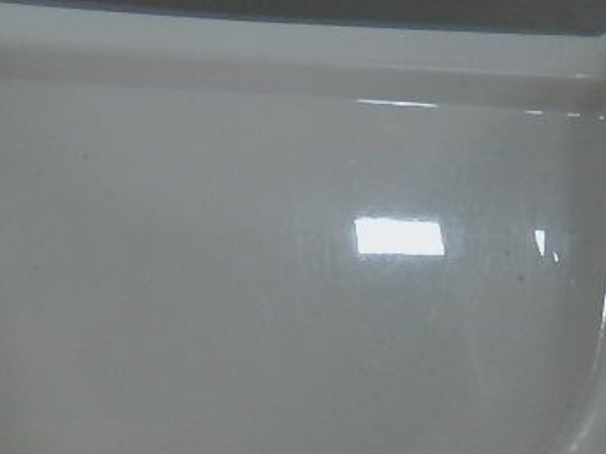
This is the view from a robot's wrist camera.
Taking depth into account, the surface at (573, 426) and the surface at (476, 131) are 9.4 cm apart.
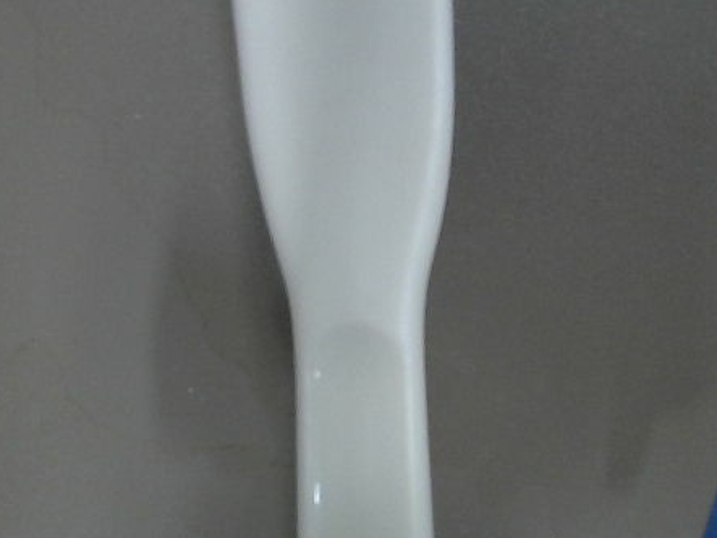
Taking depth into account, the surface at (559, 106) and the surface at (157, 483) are 14.3 cm apart.
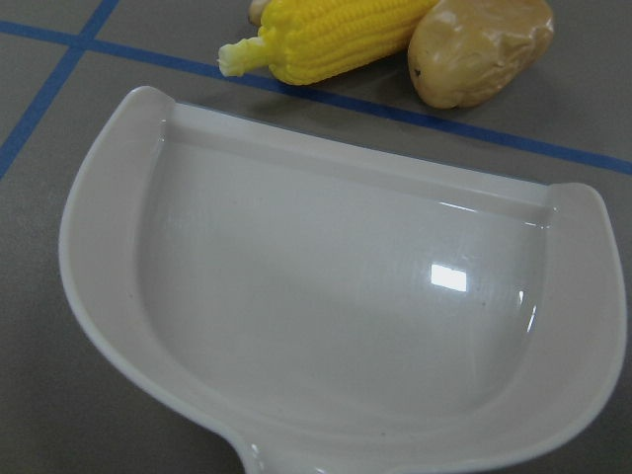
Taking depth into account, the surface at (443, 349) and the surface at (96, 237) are 16.5 cm apart.
